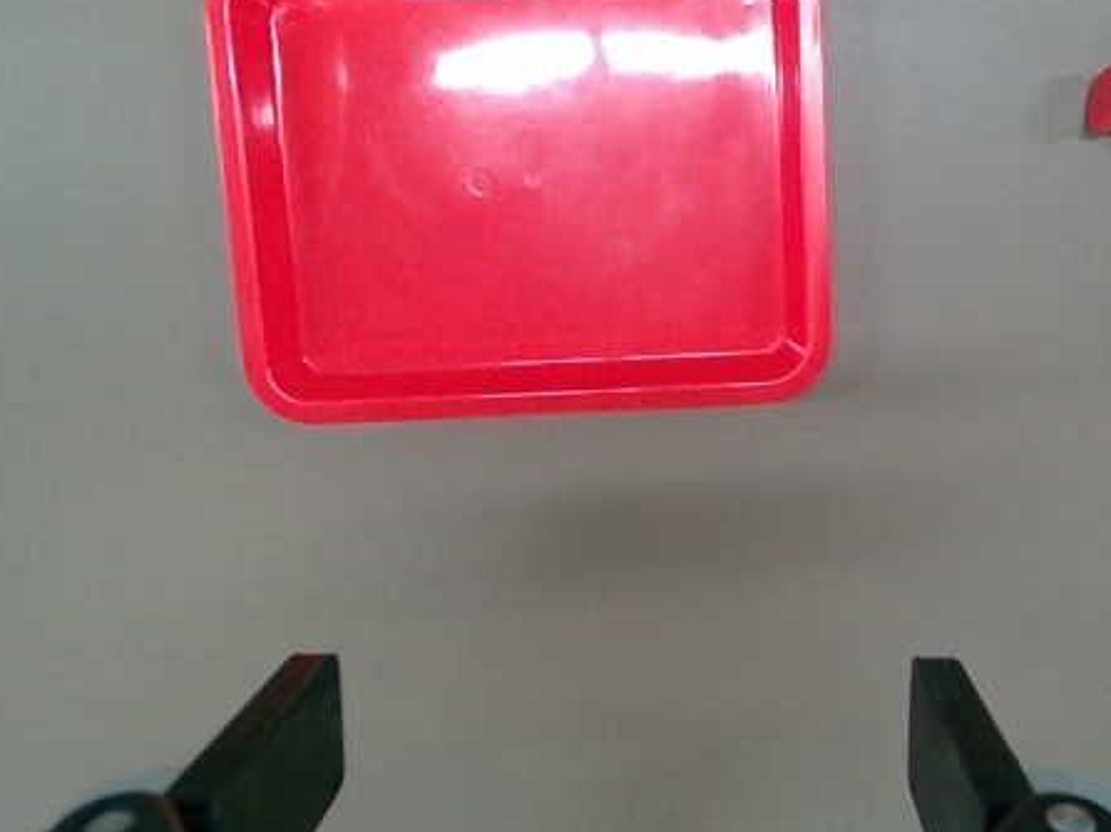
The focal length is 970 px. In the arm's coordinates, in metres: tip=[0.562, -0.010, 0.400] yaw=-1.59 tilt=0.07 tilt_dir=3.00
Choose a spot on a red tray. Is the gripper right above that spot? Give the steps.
Red tray: at (523, 155)
Where the gripper would land: (677, 308)
Error right in the picture ≈ -0.087 m
Error up in the picture ≈ 0.090 m
Picture right, in the arm's axes = (cos(yaw), sin(yaw)) = (cos(-1.59), sin(-1.59)) = (-0.019, -1.000)
Picture up, in the arm's axes = (-sin(yaw), cos(yaw)) = (1.000, -0.019)
Move = error right × picture right + error up × picture up = -0.087 × (-0.019, -1.000) + 0.090 × (1.000, -0.019) = (0.092, 0.085) m
New position = tip + move = (0.562, -0.010) + (0.092, 0.085) = (0.654, 0.075) m
Distance to move = √(0.092² + 0.085²) = 0.125 m
Lined up (within 0.02 m)? 0.125 ≥ 0.02, so no
